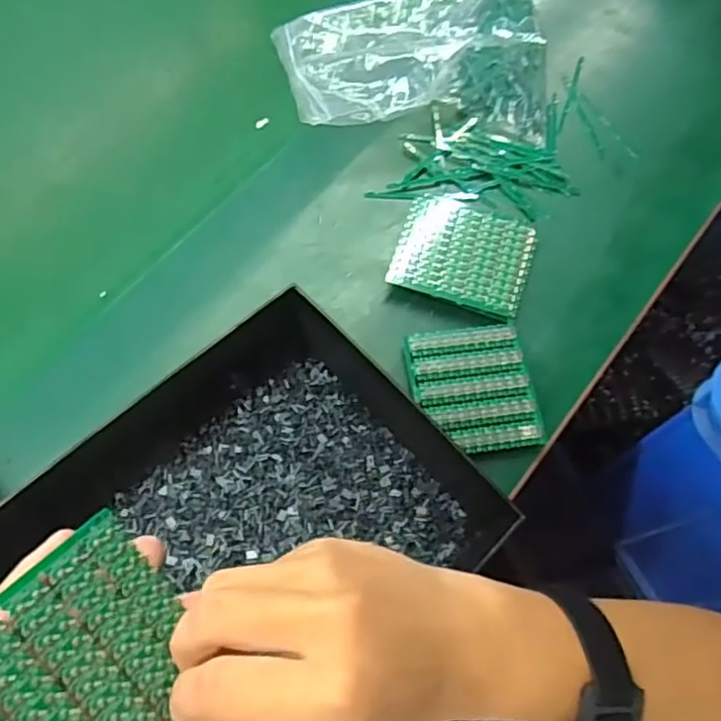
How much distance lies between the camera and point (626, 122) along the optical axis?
0.563 meters

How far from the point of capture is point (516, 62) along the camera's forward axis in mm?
539

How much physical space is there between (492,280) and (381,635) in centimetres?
30.2

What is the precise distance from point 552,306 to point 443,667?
11.82 inches

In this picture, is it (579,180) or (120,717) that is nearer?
(120,717)

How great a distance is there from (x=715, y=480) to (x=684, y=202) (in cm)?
23.8

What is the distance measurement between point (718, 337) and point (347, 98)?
0.612m

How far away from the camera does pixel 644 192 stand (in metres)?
0.521

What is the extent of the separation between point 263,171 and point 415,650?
1.316 ft

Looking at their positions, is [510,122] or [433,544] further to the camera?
[510,122]

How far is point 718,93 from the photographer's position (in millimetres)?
582

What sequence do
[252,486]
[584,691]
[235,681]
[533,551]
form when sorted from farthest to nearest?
[533,551] > [252,486] > [584,691] > [235,681]

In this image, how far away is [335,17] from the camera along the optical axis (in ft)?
1.757

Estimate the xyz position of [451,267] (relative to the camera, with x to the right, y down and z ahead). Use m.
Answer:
(0.066, -0.067, 0.467)

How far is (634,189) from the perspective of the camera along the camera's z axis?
1.715 ft

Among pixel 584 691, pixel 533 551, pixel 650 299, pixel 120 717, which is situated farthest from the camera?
pixel 533 551

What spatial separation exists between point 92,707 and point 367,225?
36.6 cm

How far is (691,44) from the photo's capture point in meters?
0.615

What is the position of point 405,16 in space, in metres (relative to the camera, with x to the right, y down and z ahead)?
(0.038, -0.290, 0.540)

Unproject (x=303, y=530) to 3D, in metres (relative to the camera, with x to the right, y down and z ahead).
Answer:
(-0.032, 0.095, 0.357)

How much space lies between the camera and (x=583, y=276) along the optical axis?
487 millimetres

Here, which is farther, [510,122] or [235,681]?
[510,122]

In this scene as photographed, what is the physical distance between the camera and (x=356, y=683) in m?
0.201
